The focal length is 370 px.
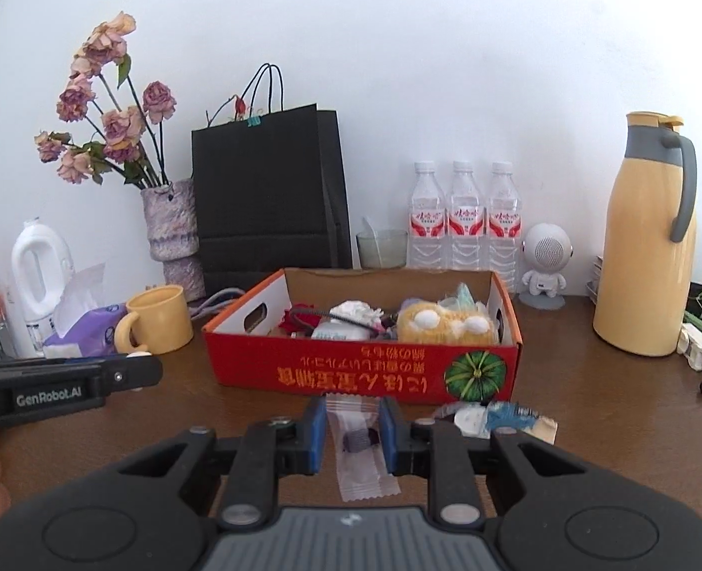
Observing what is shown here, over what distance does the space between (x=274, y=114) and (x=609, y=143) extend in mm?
558

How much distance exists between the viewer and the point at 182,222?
64.1 cm

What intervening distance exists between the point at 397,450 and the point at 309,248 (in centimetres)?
50.2

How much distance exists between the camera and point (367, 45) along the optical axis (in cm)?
55.1

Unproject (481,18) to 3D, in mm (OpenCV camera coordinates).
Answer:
(217, -457, 482)

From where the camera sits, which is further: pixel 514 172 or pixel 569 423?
pixel 514 172

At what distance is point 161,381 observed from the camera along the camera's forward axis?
41.6cm

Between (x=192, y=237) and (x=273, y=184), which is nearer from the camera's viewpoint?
(x=273, y=184)

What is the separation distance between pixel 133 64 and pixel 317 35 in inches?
18.42

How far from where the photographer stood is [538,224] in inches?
22.58

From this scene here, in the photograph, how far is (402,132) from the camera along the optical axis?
0.589 m

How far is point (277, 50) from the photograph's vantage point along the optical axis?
589 mm

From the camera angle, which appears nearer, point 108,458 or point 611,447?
point 611,447

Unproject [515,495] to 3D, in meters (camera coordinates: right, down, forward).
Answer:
(0.034, 0.042, 0.062)

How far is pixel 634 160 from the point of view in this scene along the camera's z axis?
1.145 ft

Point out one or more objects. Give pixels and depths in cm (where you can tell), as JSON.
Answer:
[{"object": "white cap", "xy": [469, 419], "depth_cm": 30.4}, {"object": "clear wrapped candy", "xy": [359, 449]}, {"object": "yellow plush", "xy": [444, 327], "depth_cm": 35.4}, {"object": "blue-and-yellow packet", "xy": [511, 417], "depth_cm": 27.3}, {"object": "red cardboard box", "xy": [361, 372], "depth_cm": 34.8}]

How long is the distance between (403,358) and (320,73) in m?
0.524

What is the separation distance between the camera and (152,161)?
25.47 inches
